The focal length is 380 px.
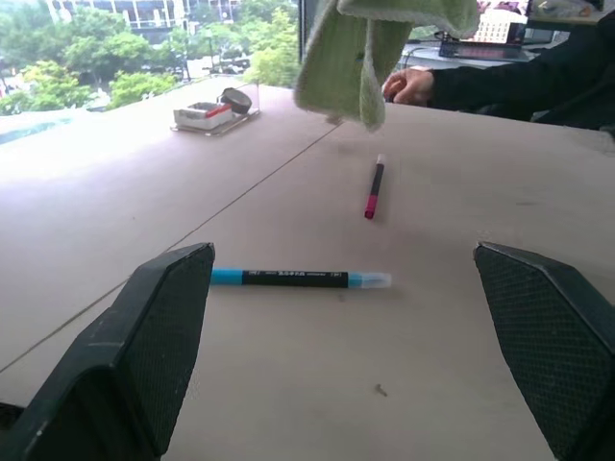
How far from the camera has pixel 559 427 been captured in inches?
2.59

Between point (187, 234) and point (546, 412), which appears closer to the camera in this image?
point (546, 412)

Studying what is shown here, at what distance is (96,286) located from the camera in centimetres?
28.1

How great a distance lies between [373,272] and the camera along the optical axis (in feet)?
0.965

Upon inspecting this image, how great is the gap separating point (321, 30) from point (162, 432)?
332 millimetres

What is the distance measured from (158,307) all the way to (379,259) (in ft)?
0.834

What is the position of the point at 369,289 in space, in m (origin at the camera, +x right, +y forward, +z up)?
(0.045, 0.279, -0.042)

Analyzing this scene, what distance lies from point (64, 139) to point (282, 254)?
43.4cm

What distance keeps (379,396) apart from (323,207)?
0.212 metres

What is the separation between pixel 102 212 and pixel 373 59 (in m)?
0.291

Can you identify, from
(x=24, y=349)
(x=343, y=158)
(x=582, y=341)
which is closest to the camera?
(x=582, y=341)

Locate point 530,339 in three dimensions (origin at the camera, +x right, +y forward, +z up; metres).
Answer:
(0.044, 0.075, -0.021)

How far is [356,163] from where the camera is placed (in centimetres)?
47.1

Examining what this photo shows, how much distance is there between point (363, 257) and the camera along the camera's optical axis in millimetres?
310

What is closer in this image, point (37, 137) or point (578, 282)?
point (578, 282)

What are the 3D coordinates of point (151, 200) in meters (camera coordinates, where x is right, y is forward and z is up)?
(-0.163, 0.396, 0.034)

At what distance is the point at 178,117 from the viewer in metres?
0.587

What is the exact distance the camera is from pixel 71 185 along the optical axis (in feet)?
1.393

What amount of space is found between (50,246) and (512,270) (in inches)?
14.16

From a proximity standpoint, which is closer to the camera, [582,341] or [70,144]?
[582,341]

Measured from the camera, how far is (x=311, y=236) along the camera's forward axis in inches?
13.28

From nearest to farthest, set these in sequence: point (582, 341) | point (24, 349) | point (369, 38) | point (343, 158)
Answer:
point (582, 341)
point (24, 349)
point (369, 38)
point (343, 158)

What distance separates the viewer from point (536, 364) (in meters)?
0.073
